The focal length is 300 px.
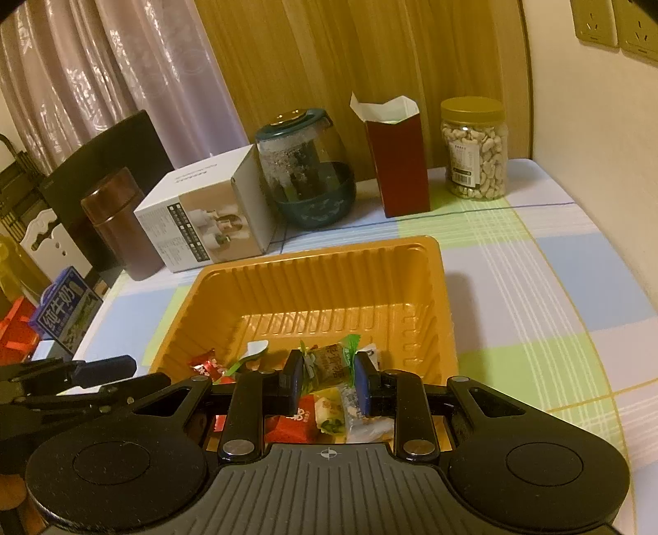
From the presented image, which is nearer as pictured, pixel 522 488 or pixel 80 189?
pixel 522 488

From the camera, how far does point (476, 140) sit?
33.4 centimetres

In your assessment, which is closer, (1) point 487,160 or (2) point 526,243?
(2) point 526,243

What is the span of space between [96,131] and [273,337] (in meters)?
1.675

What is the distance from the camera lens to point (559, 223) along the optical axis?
321mm

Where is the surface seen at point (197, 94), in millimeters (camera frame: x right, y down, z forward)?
(-578, -852, 1085)

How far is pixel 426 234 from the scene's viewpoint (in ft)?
1.240

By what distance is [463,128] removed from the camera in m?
0.335

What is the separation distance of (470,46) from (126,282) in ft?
2.414

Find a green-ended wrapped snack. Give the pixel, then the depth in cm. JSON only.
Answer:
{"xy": [329, 362], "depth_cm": 14.1}

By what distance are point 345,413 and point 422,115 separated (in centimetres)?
44.3

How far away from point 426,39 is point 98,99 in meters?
1.569

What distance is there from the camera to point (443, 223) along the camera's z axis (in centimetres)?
38.3

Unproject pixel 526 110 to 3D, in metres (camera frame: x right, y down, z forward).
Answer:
(0.342, -0.302, 0.387)

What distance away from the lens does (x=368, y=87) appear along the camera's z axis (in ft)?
1.309

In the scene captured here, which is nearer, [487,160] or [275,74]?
[487,160]

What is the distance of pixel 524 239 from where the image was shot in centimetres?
32.2

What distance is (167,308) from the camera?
1.373 ft
